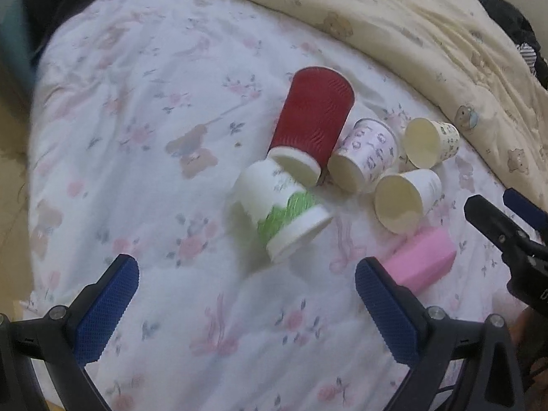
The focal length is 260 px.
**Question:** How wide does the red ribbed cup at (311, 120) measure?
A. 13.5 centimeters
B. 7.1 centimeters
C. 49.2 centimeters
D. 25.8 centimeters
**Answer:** B. 7.1 centimeters

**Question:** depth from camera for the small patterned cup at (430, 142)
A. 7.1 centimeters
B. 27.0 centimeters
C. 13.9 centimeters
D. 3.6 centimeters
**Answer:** B. 27.0 centimeters

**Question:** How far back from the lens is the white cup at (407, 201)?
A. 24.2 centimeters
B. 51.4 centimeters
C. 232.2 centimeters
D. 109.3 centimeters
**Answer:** A. 24.2 centimeters

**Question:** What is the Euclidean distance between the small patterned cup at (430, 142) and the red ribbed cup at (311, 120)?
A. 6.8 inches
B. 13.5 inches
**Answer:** A. 6.8 inches

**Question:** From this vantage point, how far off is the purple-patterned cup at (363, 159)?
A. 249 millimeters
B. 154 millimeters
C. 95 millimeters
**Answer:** A. 249 millimeters

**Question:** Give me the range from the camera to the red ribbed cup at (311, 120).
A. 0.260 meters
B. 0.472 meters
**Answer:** A. 0.260 meters

